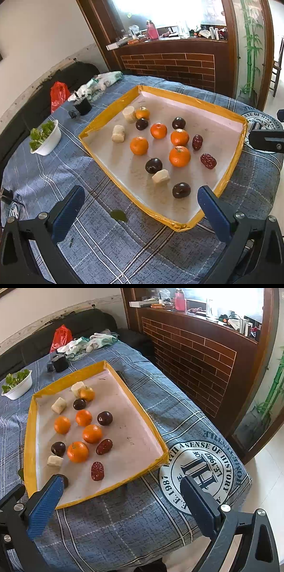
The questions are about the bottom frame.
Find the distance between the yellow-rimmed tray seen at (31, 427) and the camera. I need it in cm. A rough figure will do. about 26 cm
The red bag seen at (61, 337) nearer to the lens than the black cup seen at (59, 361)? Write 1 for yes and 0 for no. 0
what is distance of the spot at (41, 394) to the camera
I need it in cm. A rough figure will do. about 33 cm
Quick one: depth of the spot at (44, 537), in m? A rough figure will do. about 0.15 m
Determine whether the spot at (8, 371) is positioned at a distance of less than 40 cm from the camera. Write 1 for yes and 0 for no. 0
